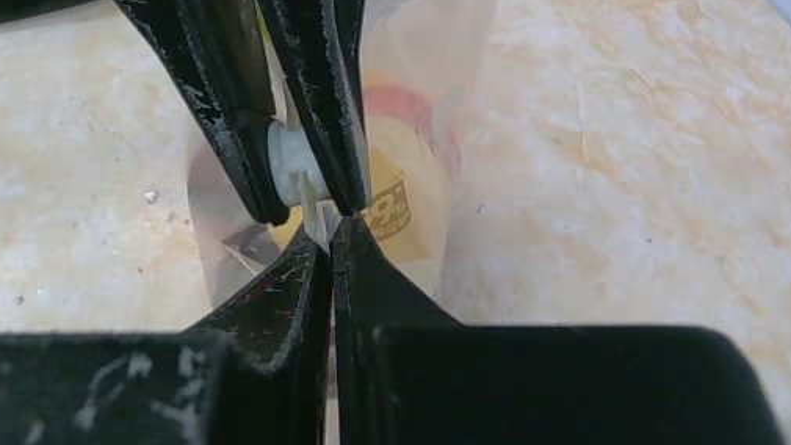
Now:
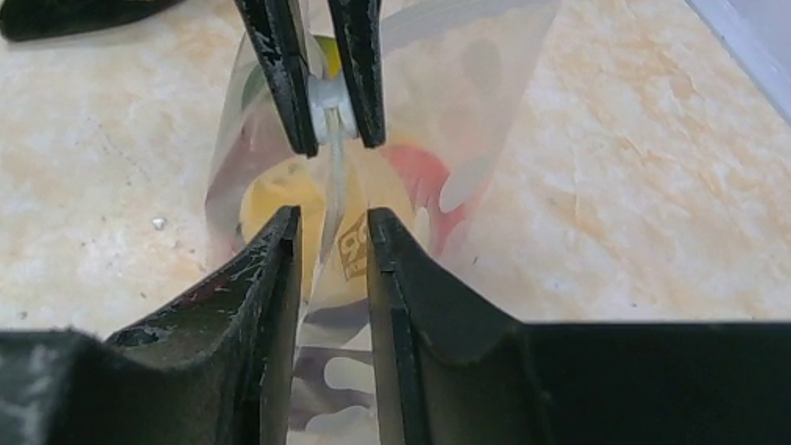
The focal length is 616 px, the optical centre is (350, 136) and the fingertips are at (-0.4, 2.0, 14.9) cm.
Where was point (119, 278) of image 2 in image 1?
[114, 255]
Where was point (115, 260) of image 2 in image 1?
[108, 238]
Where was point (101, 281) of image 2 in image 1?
[96, 259]
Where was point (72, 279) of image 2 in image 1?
[67, 260]
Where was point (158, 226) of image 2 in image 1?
[151, 199]
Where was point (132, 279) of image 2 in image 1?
[127, 255]
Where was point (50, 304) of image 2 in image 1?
[47, 287]
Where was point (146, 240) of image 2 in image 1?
[139, 215]
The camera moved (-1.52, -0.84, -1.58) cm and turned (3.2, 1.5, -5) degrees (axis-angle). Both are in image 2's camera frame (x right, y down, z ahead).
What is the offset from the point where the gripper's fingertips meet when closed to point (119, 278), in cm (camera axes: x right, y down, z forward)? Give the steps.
Match in image 1: (114, 255)
Lens distortion: small
With the camera's turn undone = (114, 255) rotated by (-3.2, -1.5, 5) degrees = (81, 270)
Shift in x = 81 - 119 = -38 px
Pixels from centre = 81 - 350 = -269 px
Depth = (focal length * move right - pixels from centre * move ahead) / shift = (616 * (-1.52) - (-269) * (-1.58)) / (-38) = (-936.32 - 425.02) / (-38) = -1361.34 / (-38) = 35.8 cm
Right of the camera = (x - centre x) * depth / focal length = (119 - 350) * 35.8 / 616 = -13.4 cm
Down from the camera = (y - centre y) * depth / focal length = (278 - 136) * 35.8 / 616 = 8.3 cm
From the fingertips = (right, down, depth) - fingertips = (-13.4, 8.3, 35.8) - (-0.4, 2.0, 14.9) = (-13.0, 6.3, 20.9) cm
If I closed now, would that point be between the fingertips? no
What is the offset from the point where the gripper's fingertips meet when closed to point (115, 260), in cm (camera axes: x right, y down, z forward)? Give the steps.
Match in image 1: (108, 238)
Lens distortion: small
With the camera's turn undone = (108, 238) rotated by (-3.2, -1.5, 5) degrees = (77, 252)
Shift in x = 77 - 115 = -38 px
Pixels from centre = 77 - 350 = -273 px
Depth = (focal length * move right - pixels from centre * move ahead) / shift = (616 * (-1.52) - (-273) * (-1.58)) / (-38) = (-936.32 - 431.34) / (-38) = -1367.66 / (-38) = 36.0 cm
Right of the camera = (x - centre x) * depth / focal length = (115 - 350) * 36.0 / 616 = -13.7 cm
Down from the camera = (y - centre y) * depth / focal length = (260 - 136) * 36.0 / 616 = 7.2 cm
From the fingertips = (right, down, depth) - fingertips = (-13.7, 7.2, 36.0) - (-0.4, 2.0, 14.9) = (-13.3, 5.2, 21.1) cm
If I closed now, would that point be between the fingertips? no
